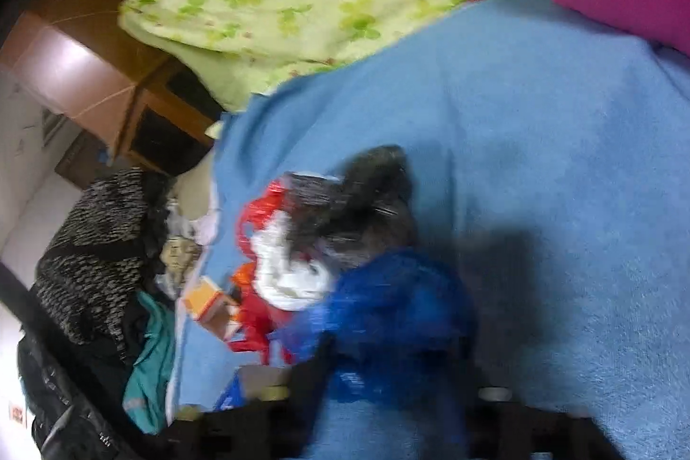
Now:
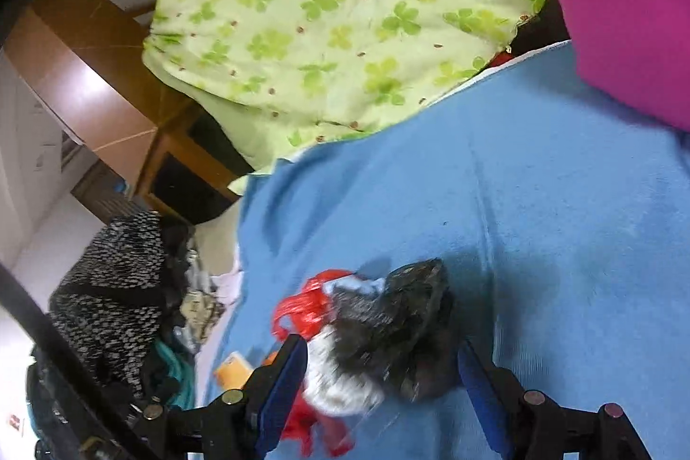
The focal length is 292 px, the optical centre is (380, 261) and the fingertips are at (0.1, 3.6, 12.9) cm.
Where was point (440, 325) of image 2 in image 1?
[396, 201]
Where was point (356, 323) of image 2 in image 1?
[311, 208]
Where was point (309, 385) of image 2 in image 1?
[261, 275]
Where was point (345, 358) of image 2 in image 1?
[298, 245]
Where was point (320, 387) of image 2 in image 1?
[271, 276]
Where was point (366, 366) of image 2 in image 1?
[320, 253]
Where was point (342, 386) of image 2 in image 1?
[294, 274]
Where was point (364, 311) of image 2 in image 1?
[320, 194]
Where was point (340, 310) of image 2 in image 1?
[295, 198]
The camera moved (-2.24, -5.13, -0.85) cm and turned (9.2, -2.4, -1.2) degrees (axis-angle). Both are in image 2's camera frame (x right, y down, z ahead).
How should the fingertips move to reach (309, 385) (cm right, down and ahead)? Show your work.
In image 1: (261, 275)
Lens distortion: too large to triangulate
Estimated depth ~ 19.8 cm
Right of the camera ~ -5.2 cm
Down from the camera ~ 9.2 cm
From the fingertips = (right, down, depth) - fingertips = (-5.2, 9.2, 19.8) - (0.1, 3.6, 12.9) = (-5.3, 5.6, 6.9) cm
Is that point where the fingertips would close? no
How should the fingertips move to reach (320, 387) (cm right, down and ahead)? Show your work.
In image 1: (271, 276)
Lens distortion: too large to triangulate
Estimated depth ~ 19.4 cm
Right of the camera ~ -4.3 cm
Down from the camera ~ 9.1 cm
From the fingertips = (right, down, depth) - fingertips = (-4.3, 9.1, 19.4) - (0.1, 3.6, 12.9) = (-4.4, 5.5, 6.5) cm
Is that point where the fingertips would close? no
